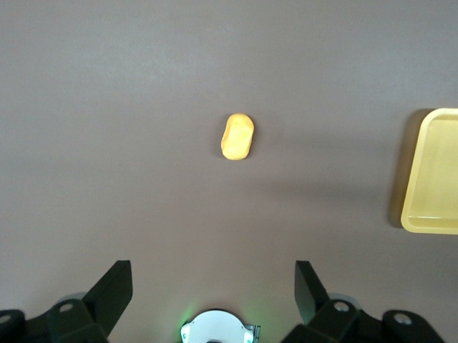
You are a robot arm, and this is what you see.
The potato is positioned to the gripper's right.
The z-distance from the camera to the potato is 22 in.
